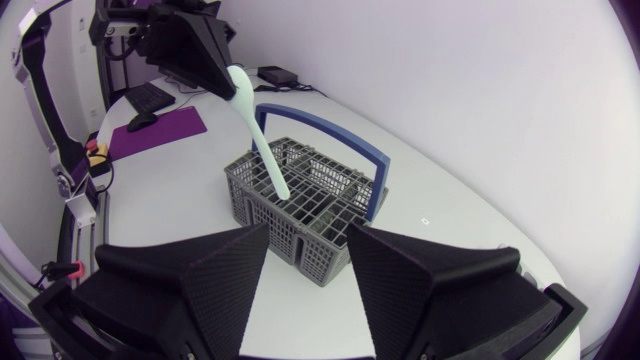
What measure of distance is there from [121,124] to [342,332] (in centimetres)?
96.0

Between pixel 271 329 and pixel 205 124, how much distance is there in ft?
2.089

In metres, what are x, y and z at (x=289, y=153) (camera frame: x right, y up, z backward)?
(-0.037, 0.026, -0.390)

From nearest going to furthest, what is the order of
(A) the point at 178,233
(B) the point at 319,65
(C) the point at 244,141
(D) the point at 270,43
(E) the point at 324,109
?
(A) the point at 178,233
(C) the point at 244,141
(E) the point at 324,109
(B) the point at 319,65
(D) the point at 270,43

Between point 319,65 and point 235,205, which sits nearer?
point 235,205

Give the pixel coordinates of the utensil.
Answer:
(262,140)

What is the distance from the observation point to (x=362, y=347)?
24.1 centimetres

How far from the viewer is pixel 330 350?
0.237 meters

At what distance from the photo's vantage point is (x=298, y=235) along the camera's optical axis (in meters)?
0.284

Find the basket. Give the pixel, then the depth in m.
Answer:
[304, 204], 0.294 m

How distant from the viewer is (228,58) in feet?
0.512

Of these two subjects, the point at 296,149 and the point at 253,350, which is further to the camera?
the point at 296,149

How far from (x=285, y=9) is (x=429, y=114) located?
96.2 centimetres

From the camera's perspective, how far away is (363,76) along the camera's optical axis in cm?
80.7

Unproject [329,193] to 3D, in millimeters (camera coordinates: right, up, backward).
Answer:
(26, -35, -317)

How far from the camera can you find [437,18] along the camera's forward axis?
48.9 cm

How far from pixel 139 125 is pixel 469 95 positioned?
3.437 ft

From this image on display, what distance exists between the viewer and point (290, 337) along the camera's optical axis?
0.815 feet

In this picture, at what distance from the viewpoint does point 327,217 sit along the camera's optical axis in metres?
0.287
